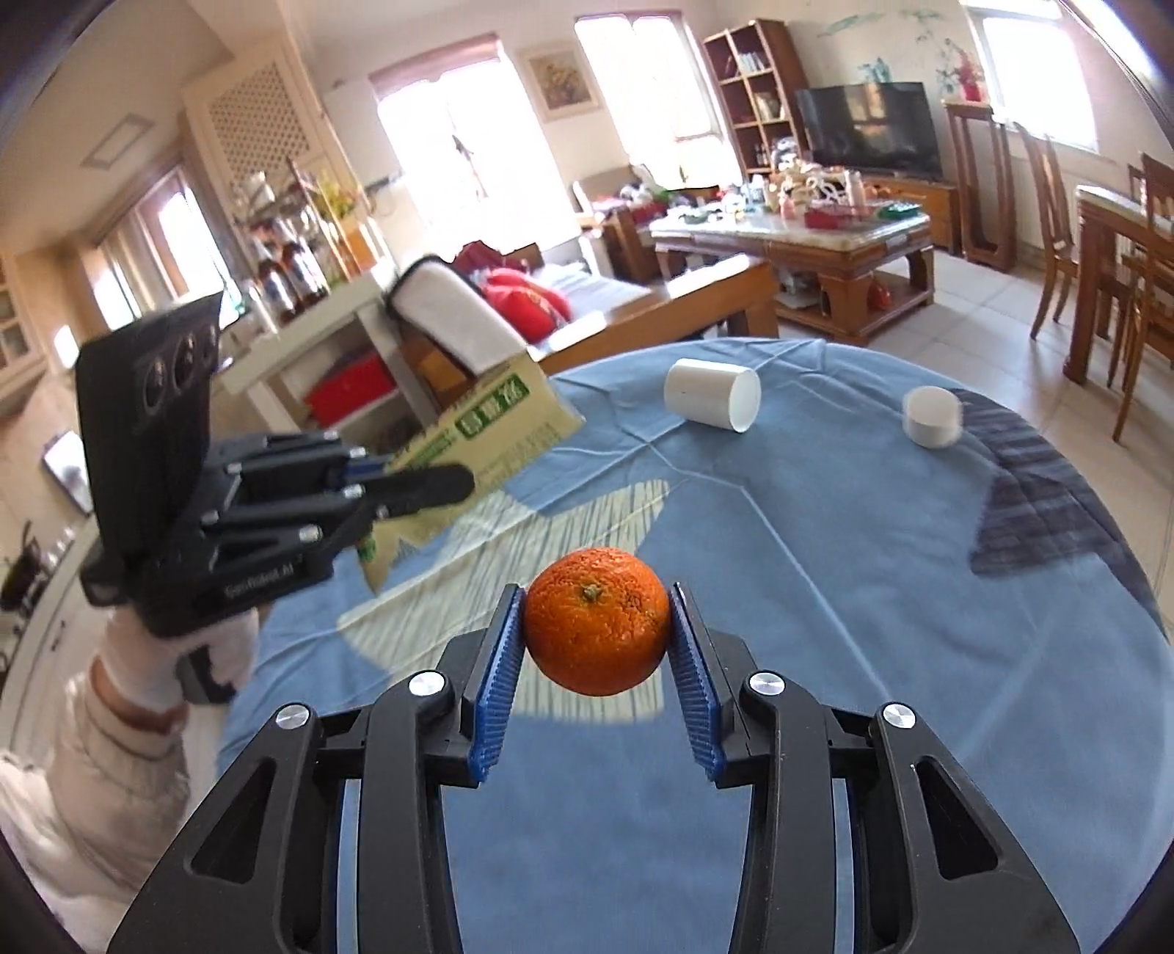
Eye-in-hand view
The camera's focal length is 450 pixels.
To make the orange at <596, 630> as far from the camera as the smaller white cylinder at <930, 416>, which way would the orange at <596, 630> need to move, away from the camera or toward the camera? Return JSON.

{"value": "away from the camera"}

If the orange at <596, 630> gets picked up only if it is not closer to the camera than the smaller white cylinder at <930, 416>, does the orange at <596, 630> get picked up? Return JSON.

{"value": "no"}

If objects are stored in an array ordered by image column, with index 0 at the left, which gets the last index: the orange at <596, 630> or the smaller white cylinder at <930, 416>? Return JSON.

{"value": "the smaller white cylinder"}

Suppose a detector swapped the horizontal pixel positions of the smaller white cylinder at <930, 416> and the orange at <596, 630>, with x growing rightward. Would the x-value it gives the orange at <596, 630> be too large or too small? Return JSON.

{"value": "too large"}

